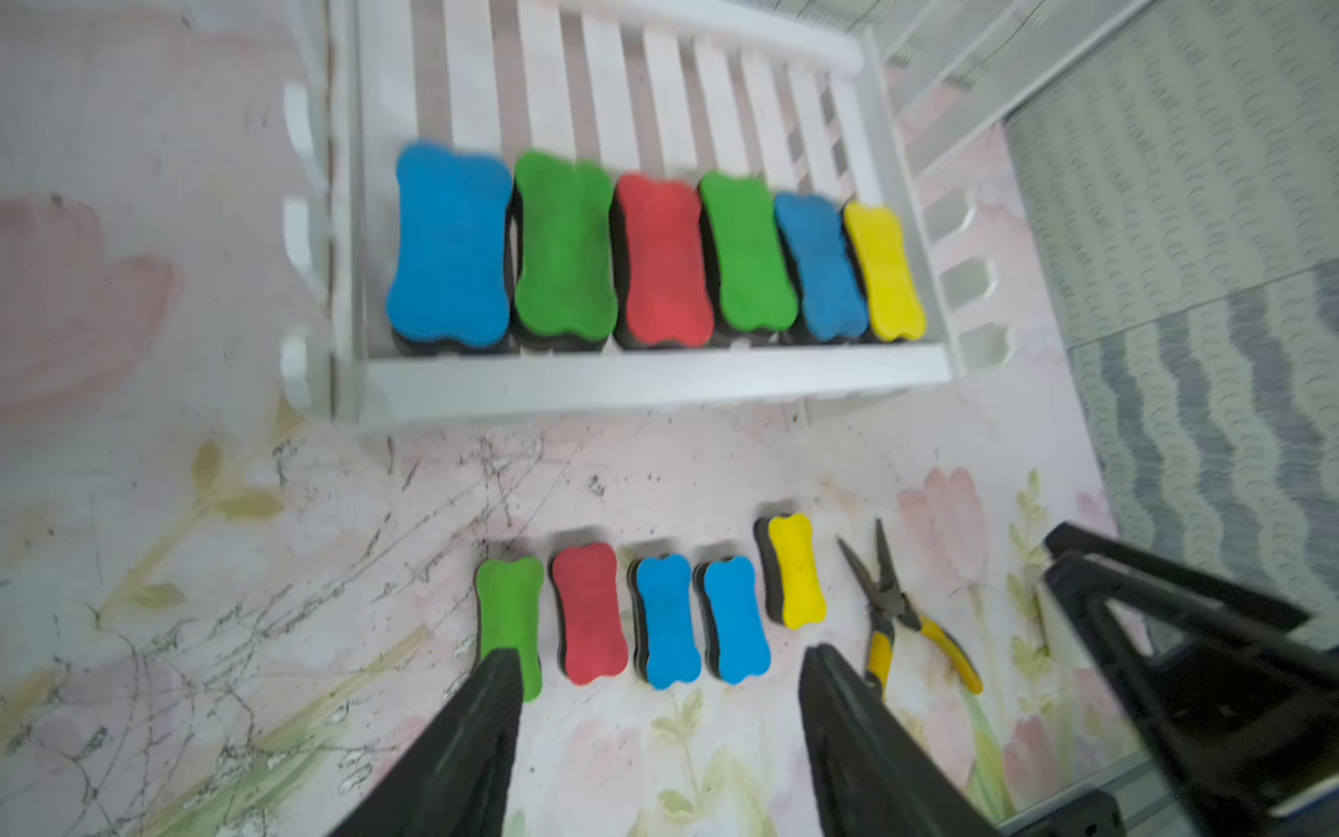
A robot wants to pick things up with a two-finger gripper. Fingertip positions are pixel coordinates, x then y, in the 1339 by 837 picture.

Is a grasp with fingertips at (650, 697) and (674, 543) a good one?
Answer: Yes

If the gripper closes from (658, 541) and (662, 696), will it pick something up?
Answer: Yes

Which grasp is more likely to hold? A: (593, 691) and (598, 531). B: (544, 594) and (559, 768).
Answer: A

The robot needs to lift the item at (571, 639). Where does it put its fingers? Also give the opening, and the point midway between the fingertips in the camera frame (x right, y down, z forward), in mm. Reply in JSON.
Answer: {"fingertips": [[572, 693], [610, 533]], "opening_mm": 89, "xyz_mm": [-42, 117, 291]}

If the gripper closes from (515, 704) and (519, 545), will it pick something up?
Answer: Yes

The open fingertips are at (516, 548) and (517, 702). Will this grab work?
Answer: Yes

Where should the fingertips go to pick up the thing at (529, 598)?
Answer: [[483, 664], [540, 540]]

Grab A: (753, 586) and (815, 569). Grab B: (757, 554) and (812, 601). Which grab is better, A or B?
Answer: A

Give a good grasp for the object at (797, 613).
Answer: [[784, 502], [804, 634]]

